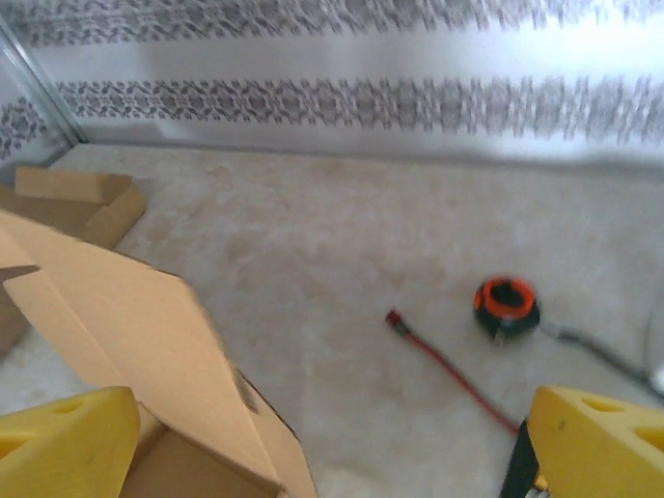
Would nudging the camera rightward bring the tape measure closer to the middle of the view?
a. no
b. yes
Answer: b
If an object at the centre and the tape measure were listed from right to left, would the tape measure be listed before or after the centre object?
a. after
b. before
Answer: b
